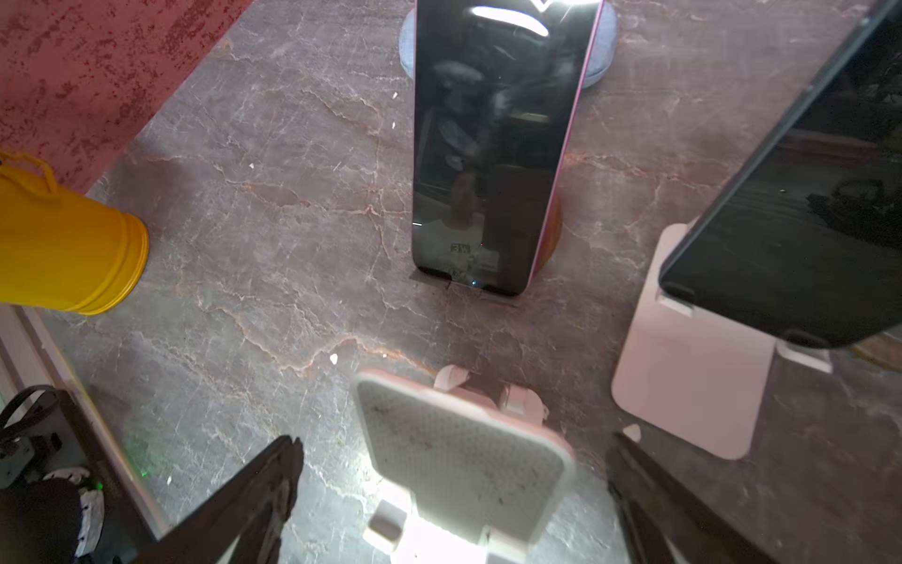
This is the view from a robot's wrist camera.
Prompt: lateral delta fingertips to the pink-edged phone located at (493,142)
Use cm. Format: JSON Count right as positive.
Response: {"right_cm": 2.4}

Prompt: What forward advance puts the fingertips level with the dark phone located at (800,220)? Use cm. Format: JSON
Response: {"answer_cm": 3.7}

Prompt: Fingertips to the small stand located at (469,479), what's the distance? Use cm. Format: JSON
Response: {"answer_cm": 1.6}

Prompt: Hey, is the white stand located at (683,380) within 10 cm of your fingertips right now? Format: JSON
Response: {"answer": false}

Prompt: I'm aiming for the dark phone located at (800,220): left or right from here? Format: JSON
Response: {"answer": "right"}

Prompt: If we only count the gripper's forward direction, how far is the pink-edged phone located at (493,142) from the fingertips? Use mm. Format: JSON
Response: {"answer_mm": 91}

